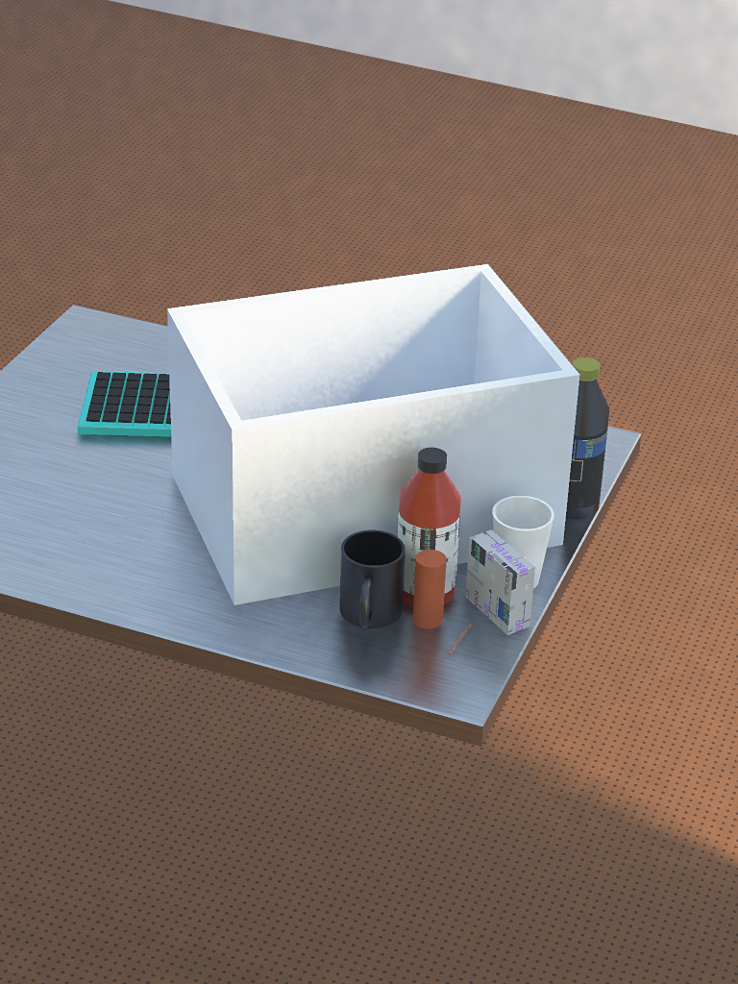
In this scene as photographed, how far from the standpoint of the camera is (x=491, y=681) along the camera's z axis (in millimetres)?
2050

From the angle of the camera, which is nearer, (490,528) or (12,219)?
(490,528)

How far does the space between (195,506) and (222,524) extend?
12.5 cm

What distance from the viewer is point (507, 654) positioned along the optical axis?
2087mm

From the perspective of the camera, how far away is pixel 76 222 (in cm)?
439.8

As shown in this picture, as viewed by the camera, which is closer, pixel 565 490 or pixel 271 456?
pixel 271 456

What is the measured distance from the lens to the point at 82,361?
255.6 cm

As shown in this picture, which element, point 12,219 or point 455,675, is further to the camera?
point 12,219

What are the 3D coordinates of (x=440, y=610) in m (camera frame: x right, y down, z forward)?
(0.075, 0.124, 2.113)

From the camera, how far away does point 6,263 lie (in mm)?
4230

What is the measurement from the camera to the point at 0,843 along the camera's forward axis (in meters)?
2.81

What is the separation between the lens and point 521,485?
2.19 metres

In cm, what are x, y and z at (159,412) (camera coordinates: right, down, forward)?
(-25.1, -9.5, 242.8)

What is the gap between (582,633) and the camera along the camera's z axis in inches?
127.51

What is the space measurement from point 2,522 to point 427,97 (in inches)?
117.81

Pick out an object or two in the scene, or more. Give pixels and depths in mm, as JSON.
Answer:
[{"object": "mug", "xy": [372, 578], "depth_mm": 2076}, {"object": "bottle", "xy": [430, 519], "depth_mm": 2085}]

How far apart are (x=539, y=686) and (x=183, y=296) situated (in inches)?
54.59

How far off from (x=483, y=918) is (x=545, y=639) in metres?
0.62
